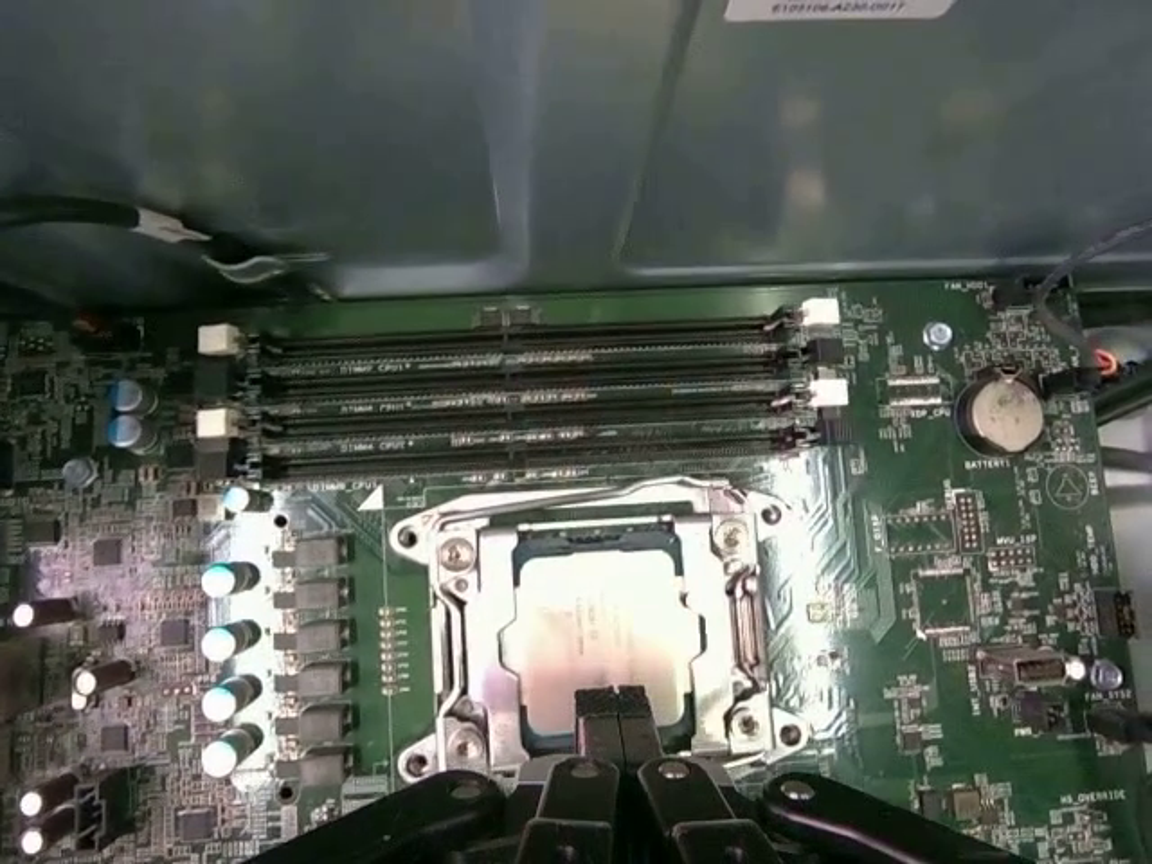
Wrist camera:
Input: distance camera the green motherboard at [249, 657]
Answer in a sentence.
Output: In this image, the depth of the green motherboard at [249, 657] is roughly 176 millimeters.
